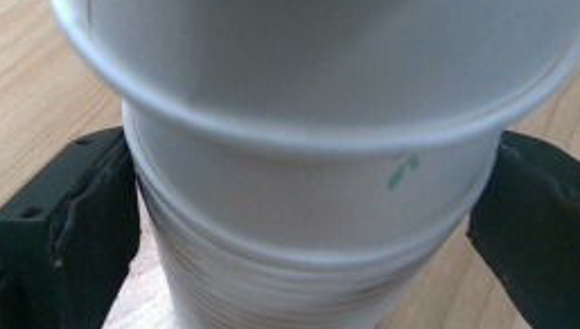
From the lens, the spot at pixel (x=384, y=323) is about 170 mm away.
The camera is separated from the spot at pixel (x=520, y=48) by 47 mm.
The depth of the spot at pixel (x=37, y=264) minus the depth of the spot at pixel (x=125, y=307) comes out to -95 mm.
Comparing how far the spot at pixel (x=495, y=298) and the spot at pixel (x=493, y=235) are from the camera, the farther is the spot at pixel (x=495, y=298).
